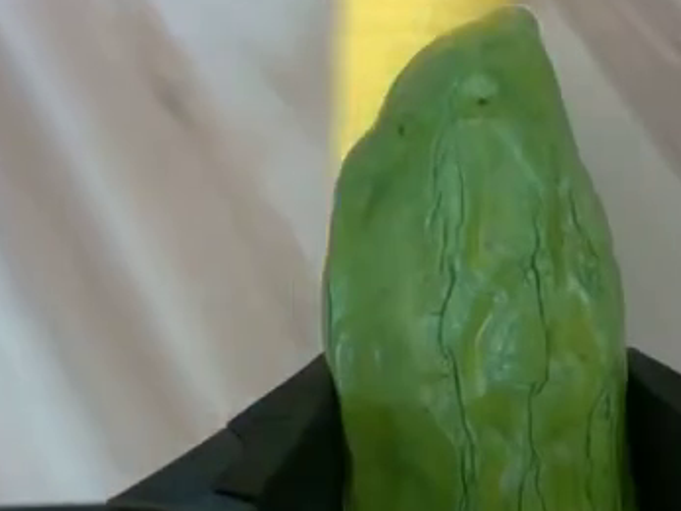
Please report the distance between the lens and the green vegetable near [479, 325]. ~7.4 centimetres
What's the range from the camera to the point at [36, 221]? ~19.7 centimetres
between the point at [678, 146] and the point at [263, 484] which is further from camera the point at [678, 146]
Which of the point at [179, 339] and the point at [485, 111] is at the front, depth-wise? the point at [485, 111]
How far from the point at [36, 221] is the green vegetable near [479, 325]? ~16.2 centimetres
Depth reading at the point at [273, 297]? ~17.0 centimetres
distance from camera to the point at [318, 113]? ~16.9 centimetres
